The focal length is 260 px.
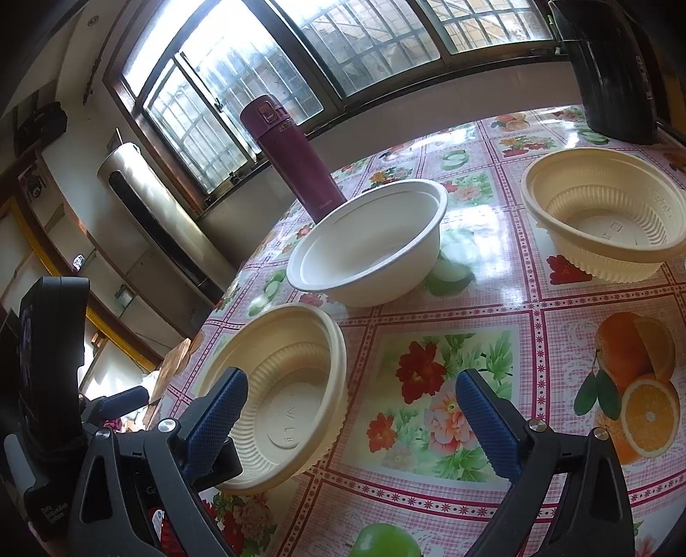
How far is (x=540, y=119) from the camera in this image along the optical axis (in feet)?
1.013

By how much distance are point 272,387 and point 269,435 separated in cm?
4.7

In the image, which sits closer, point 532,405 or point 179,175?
point 532,405

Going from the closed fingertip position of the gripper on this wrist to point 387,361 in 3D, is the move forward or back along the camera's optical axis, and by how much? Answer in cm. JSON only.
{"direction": "forward", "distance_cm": 4.6}

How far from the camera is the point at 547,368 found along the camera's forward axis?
111mm

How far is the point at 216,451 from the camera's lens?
0.246 ft

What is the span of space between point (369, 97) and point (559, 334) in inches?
52.34

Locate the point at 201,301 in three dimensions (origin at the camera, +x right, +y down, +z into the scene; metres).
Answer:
(-1.262, 0.058, 1.988)

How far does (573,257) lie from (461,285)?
87 millimetres

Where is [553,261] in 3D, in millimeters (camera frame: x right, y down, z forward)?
(148, -25, 149)

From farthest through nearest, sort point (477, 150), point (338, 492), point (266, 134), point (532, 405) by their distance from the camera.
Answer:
point (477, 150) → point (266, 134) → point (338, 492) → point (532, 405)

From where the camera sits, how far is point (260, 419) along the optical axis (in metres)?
0.194

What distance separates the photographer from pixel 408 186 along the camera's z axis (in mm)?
233

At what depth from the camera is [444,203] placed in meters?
0.168

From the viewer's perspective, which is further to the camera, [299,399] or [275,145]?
[275,145]

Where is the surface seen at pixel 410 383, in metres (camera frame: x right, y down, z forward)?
(0.037, 0.055, 0.155)

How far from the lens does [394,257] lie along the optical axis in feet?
0.504

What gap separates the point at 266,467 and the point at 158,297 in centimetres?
205.8

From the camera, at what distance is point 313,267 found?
244mm

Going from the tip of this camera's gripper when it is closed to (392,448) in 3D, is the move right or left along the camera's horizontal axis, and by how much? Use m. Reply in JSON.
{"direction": "right", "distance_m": 0.023}

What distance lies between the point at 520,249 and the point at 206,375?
0.279 meters

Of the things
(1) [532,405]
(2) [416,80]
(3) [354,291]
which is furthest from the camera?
(2) [416,80]

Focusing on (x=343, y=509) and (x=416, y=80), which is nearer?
(x=343, y=509)

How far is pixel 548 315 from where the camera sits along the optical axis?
129mm

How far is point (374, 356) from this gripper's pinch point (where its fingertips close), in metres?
0.058

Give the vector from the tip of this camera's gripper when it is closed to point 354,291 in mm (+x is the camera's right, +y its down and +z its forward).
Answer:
(1, -39, 46)

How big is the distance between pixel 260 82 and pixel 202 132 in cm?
63.6
